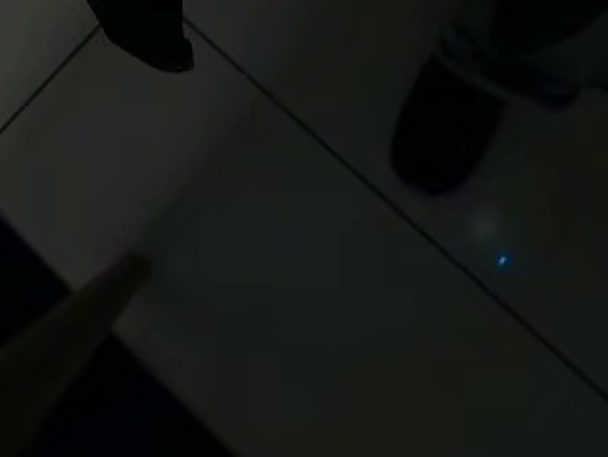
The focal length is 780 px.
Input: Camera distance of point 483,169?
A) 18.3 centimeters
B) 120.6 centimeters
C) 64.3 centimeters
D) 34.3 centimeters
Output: C)
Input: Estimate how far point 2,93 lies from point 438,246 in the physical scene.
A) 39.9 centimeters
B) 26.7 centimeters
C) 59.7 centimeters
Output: A)
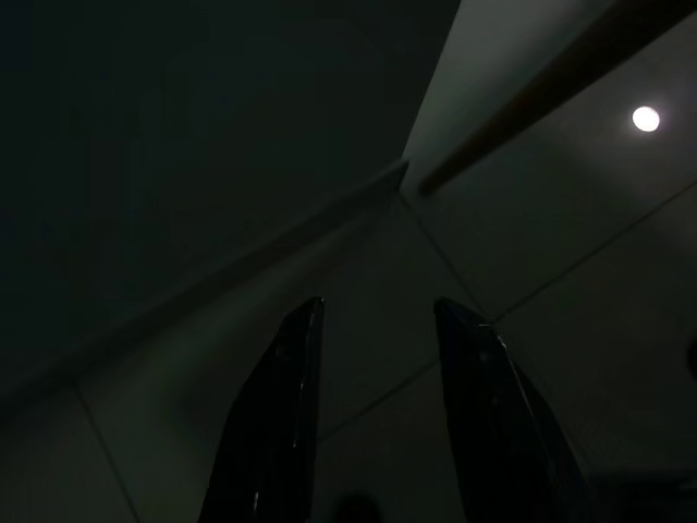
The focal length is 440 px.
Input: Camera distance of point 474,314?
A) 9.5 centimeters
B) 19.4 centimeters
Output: A)
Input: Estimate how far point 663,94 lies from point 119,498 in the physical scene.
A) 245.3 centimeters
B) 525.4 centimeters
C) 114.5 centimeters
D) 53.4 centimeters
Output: C)
